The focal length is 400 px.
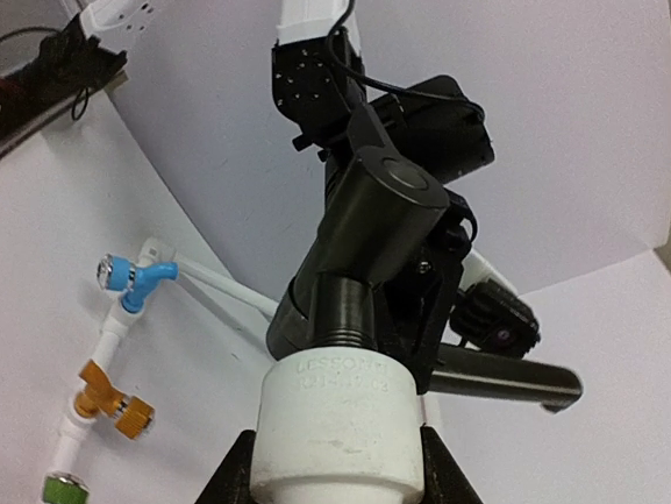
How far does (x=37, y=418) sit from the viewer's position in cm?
32.0

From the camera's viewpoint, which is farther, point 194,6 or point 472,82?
point 472,82

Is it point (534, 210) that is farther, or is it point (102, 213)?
point (534, 210)

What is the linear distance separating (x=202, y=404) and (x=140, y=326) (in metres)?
0.169

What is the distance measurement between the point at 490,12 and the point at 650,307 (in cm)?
66.5

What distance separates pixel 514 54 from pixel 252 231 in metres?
0.562

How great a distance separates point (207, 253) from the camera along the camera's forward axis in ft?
2.443

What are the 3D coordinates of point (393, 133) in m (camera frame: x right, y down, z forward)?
(0.038, -0.078, 0.254)

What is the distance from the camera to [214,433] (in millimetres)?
590

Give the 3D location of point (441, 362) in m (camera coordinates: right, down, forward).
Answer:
(0.045, 0.048, 0.164)

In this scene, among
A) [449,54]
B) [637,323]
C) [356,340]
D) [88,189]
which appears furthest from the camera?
[637,323]

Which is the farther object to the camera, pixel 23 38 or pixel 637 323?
pixel 637 323

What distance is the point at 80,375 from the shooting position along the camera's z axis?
0.923ft

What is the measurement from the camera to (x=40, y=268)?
1.263ft

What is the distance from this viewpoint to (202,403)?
1.946 feet

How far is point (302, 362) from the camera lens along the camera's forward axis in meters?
0.081

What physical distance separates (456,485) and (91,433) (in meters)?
0.474

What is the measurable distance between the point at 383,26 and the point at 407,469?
0.594m

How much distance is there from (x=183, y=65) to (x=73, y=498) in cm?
59.5

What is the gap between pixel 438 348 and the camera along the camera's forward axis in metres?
0.158

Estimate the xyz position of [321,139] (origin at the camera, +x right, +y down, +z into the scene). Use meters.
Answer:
(-0.010, -0.077, 0.267)

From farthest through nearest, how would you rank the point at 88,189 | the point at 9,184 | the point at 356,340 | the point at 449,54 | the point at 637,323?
the point at 637,323, the point at 449,54, the point at 88,189, the point at 9,184, the point at 356,340

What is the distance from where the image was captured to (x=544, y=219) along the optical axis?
28.41 inches
